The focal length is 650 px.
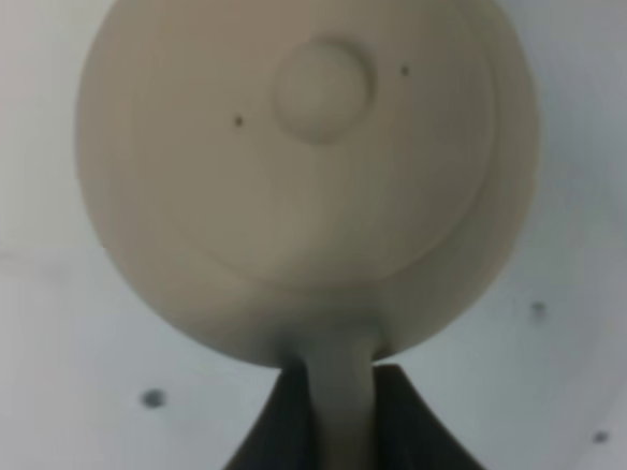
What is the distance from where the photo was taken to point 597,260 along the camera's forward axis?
0.291m

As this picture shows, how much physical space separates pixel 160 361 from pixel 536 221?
16.3cm

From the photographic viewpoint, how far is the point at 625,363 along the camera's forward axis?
11.98 inches

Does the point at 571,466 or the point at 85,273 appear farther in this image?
the point at 571,466

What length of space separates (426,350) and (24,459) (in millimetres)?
158

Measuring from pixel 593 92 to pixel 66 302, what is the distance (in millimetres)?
224

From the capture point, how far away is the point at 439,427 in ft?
0.297

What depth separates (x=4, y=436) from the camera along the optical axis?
232 millimetres

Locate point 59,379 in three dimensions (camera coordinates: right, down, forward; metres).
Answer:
(-0.090, 0.051, 0.233)

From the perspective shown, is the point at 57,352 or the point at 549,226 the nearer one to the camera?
the point at 57,352

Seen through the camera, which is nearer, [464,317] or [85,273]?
[85,273]

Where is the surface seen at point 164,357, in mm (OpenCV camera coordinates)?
(-55, 45, 242)

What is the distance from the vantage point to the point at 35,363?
9.06 inches

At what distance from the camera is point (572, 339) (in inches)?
11.55

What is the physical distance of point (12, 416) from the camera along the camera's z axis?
0.759ft

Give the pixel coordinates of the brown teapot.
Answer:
[288, 156]

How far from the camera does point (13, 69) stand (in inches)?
8.30
